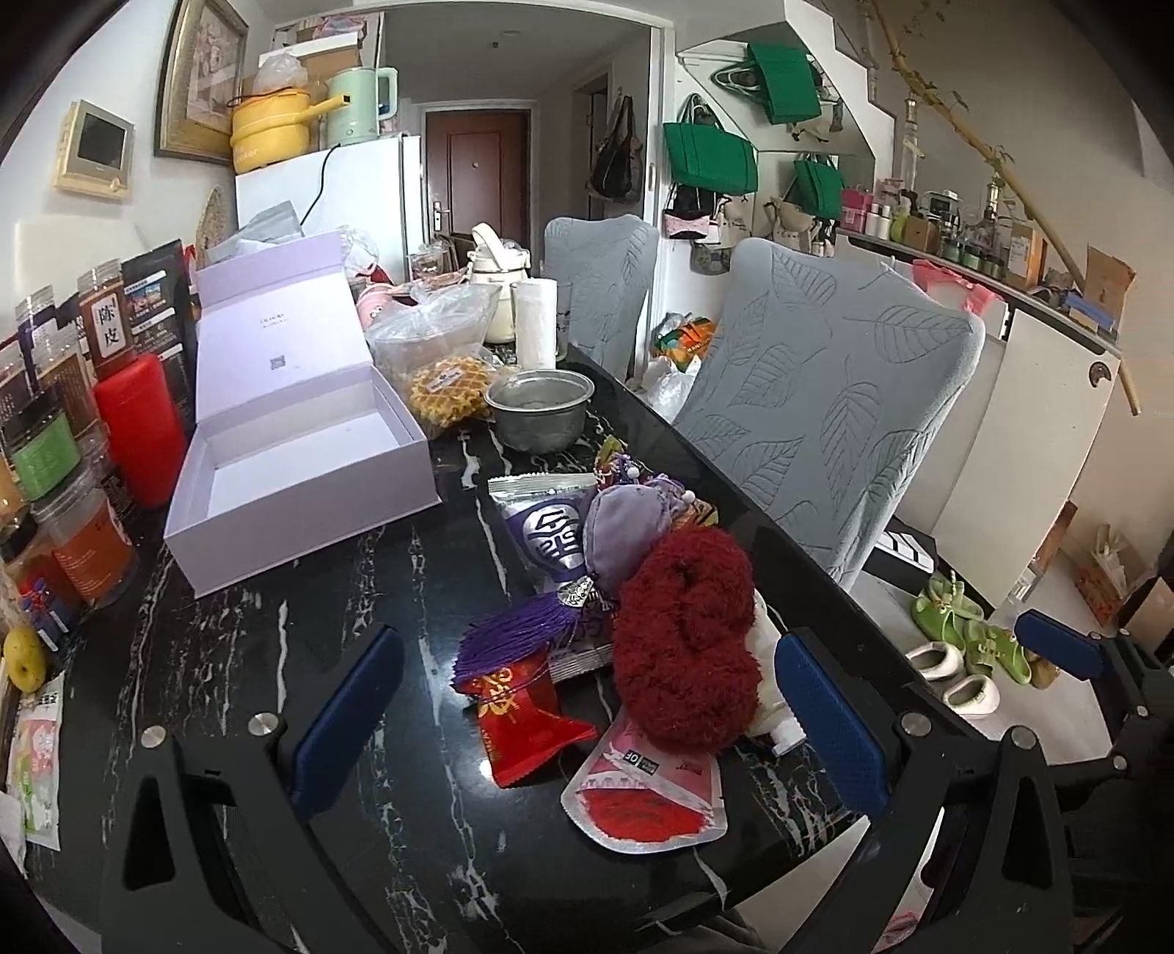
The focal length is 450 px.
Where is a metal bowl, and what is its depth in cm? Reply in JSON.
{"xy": [532, 422], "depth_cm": 36.8}
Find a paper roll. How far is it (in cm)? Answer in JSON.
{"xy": [536, 296], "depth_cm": 46.4}
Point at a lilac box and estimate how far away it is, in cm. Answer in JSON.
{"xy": [307, 452], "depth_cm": 40.1}
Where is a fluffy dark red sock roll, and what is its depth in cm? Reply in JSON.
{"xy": [687, 674], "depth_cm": 16.7}
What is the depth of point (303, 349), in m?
0.430
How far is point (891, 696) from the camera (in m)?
0.204
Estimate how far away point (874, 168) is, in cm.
119.5
